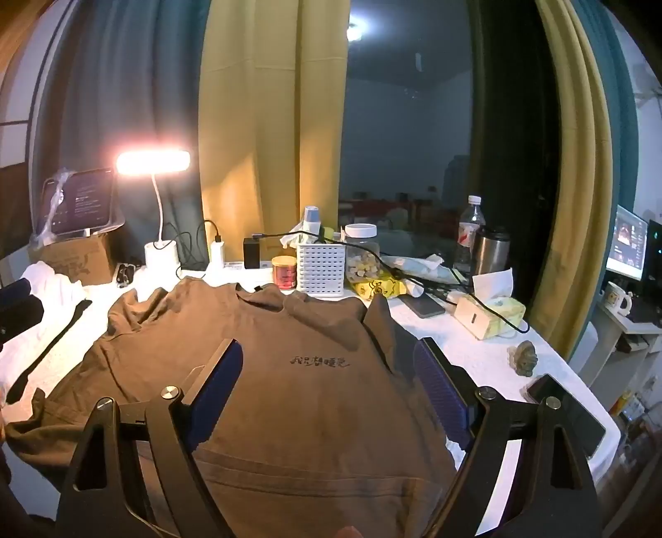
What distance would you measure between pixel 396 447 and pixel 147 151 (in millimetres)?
600

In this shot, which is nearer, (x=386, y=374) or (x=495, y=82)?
(x=386, y=374)

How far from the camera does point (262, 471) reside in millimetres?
182

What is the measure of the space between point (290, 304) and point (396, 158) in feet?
1.988

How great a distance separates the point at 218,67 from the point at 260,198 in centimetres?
33.0

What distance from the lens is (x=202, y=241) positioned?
59.0 centimetres

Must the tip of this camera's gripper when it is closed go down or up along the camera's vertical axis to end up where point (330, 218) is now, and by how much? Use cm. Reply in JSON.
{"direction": "up", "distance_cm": 14.9}

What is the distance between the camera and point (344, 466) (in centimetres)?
19.4

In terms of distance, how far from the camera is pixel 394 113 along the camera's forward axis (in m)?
0.700

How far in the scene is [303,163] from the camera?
499 mm

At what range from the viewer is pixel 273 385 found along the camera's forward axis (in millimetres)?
294

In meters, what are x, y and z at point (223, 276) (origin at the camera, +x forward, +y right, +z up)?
(0.550, -0.239, -0.013)

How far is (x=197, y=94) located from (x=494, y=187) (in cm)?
101.2

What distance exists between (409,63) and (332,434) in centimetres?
102.0

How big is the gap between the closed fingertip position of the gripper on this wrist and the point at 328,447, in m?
0.167

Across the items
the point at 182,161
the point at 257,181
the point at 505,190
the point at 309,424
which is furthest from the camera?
the point at 505,190

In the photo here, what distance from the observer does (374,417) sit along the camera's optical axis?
9.75 inches

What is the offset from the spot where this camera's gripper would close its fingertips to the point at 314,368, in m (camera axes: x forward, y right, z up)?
(0.199, -0.019, -0.095)

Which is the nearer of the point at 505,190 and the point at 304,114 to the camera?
the point at 304,114

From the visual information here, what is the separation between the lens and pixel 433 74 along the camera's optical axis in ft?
2.189

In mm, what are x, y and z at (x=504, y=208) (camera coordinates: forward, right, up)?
(780, 670, 237)

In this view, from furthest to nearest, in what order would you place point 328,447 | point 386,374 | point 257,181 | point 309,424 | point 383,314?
point 257,181 → point 383,314 → point 386,374 → point 309,424 → point 328,447

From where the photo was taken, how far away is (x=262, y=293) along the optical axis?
46.9cm

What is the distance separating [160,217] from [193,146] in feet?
0.623

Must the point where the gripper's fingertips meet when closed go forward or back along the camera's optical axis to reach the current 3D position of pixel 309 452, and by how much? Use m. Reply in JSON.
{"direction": "forward", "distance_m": 0.080}

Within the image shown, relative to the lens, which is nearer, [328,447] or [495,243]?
[328,447]

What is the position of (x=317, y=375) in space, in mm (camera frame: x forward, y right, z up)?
(315, -14, -137)
